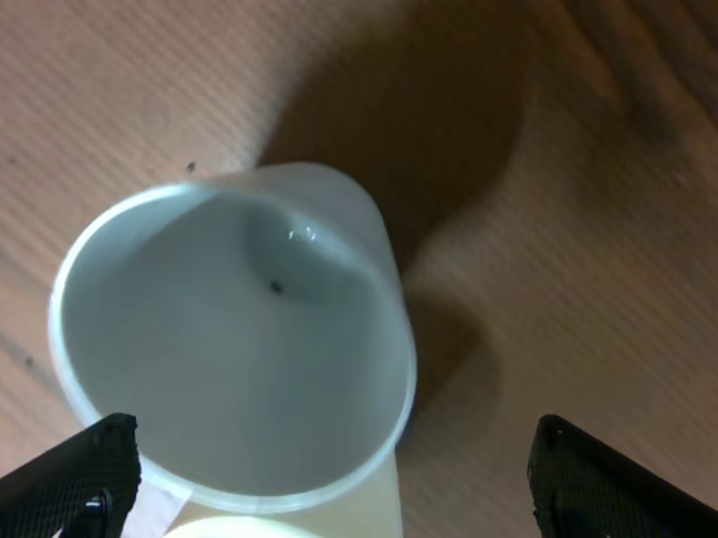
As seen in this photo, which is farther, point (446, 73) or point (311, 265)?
point (311, 265)

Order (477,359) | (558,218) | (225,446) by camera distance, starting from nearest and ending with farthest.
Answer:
(225,446), (558,218), (477,359)

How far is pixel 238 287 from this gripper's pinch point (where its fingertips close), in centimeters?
8.1

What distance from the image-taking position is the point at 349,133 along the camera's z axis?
16.0 cm

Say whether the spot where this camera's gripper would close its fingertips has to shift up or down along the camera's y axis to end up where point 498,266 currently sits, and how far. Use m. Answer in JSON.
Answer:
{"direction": "up", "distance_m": 0.035}

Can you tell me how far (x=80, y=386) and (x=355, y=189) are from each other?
9.7cm

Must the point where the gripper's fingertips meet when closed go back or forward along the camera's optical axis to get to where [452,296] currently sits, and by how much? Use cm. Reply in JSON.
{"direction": "forward", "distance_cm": 8.3}

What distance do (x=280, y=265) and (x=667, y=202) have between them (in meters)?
0.128

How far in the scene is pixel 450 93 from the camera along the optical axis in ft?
0.501

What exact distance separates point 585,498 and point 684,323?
0.122 m

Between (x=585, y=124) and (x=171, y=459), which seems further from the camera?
(x=585, y=124)

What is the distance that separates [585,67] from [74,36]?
0.539 feet

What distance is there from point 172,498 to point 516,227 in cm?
20.3

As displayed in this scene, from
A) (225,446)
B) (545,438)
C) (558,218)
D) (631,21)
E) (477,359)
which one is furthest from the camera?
(477,359)

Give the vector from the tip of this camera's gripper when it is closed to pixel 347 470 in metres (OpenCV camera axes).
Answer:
(0.005, 0.011, 0.013)

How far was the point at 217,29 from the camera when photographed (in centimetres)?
15.2

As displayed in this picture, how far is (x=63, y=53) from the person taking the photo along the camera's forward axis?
15.9cm

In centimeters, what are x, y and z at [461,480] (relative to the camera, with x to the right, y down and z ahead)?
(4.3, 9.0, 20.9)

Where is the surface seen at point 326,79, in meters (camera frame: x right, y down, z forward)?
(-0.011, -0.060, 0.155)

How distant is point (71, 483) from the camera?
70mm

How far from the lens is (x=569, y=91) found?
5.88 inches

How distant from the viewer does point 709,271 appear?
0.165 m

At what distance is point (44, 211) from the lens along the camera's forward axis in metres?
0.183

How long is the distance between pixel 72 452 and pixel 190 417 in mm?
48

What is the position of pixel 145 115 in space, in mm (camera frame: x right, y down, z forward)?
(-75, -54, 165)

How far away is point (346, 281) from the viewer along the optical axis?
172 millimetres
